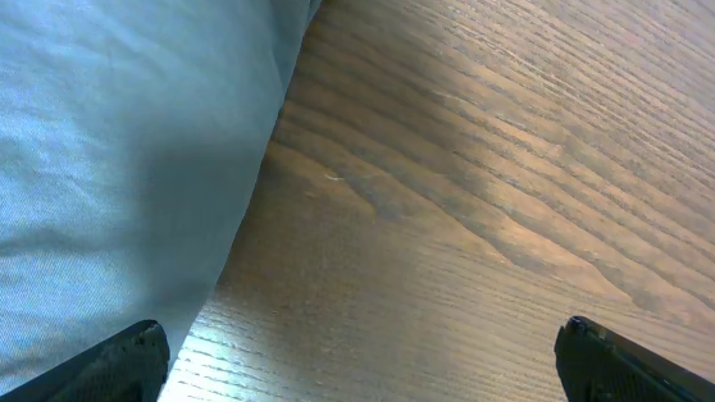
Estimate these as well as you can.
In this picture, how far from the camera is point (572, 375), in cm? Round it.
about 9 cm

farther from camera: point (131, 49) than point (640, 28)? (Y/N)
N

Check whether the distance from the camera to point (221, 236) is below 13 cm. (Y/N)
N

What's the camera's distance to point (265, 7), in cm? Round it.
about 16 cm

